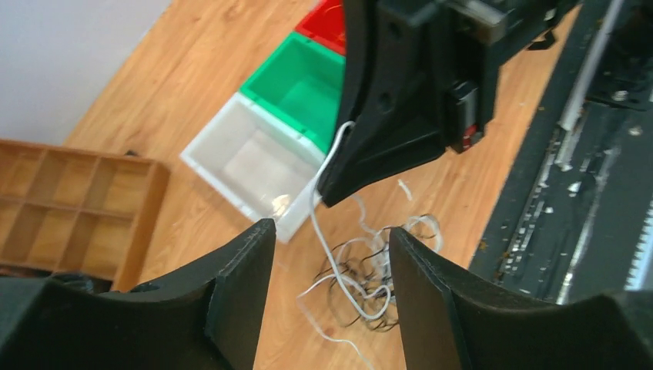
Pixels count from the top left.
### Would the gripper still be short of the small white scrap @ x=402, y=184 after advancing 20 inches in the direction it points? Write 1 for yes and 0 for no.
0

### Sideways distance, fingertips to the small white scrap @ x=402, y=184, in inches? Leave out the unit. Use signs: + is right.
+3.6

